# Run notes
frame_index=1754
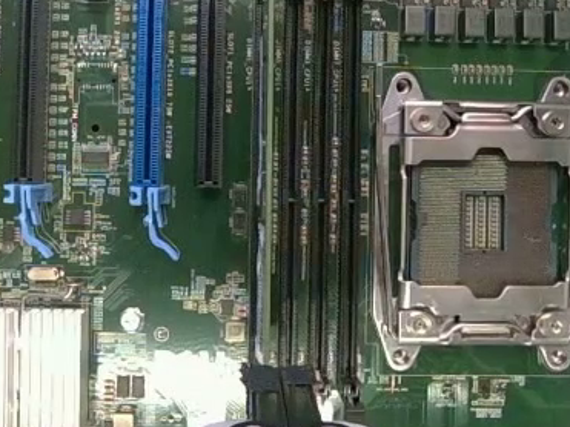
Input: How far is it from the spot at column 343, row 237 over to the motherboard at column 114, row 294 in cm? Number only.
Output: 8.2
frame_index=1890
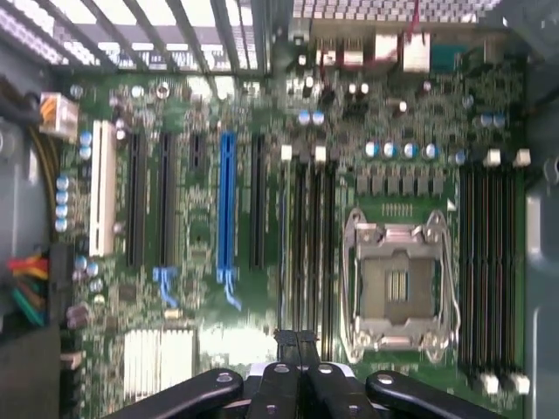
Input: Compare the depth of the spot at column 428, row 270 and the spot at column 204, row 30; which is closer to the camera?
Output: spot at column 204, row 30
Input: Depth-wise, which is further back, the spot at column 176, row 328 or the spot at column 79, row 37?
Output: spot at column 176, row 328
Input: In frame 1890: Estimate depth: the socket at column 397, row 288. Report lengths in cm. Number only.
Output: 23.5
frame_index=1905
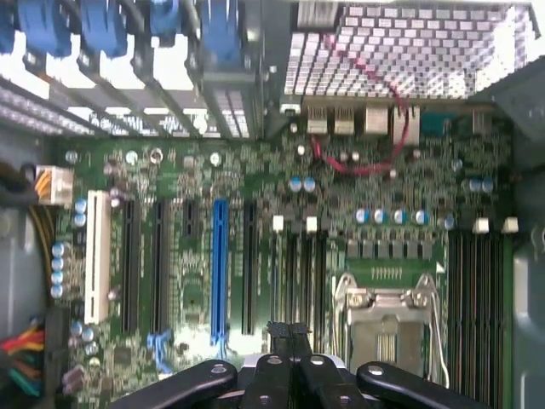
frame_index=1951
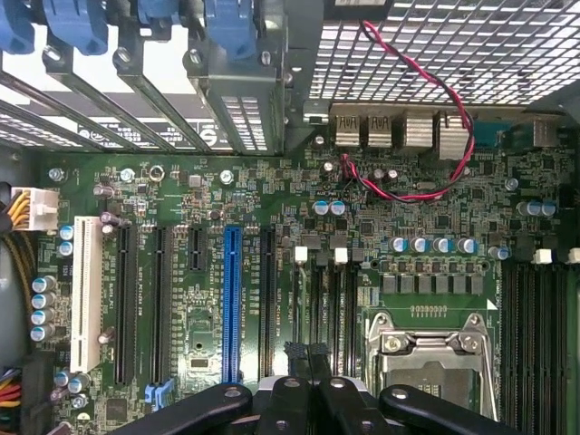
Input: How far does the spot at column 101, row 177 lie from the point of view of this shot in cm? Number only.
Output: 21.1
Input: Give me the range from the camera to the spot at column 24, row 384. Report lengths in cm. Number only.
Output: 18.6
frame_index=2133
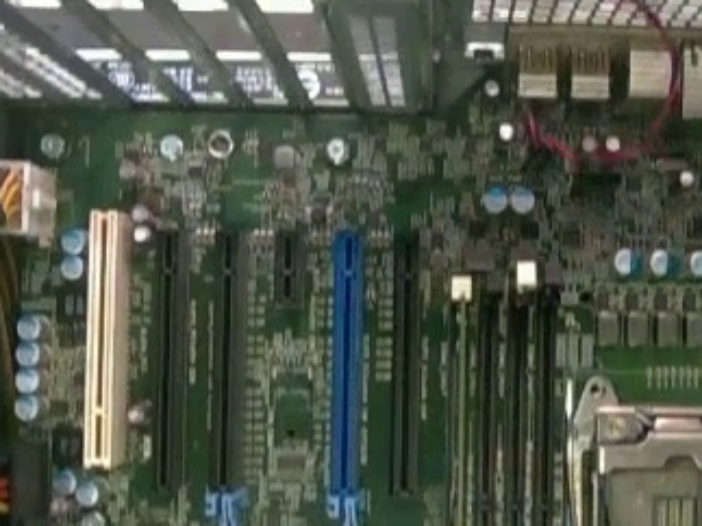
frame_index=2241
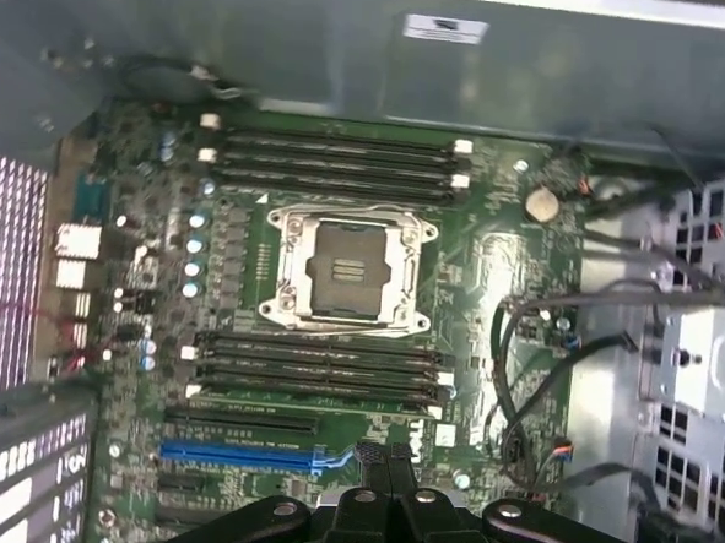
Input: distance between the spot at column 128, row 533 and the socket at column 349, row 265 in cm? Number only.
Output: 21.2
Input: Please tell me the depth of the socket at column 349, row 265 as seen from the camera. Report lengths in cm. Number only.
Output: 29.4
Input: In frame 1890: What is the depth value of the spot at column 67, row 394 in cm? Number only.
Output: 22.4
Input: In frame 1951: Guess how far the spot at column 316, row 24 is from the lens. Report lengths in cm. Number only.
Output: 10.8
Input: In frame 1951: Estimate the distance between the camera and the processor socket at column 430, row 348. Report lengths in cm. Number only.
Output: 20.6
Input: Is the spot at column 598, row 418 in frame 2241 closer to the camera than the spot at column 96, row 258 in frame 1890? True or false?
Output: false
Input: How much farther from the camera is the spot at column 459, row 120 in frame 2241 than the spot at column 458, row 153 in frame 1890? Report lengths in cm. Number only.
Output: 5.5
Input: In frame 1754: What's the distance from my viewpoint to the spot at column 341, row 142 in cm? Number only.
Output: 21.2
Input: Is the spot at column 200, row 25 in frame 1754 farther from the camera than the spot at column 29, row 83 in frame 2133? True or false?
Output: false
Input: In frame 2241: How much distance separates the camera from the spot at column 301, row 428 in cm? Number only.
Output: 28.7
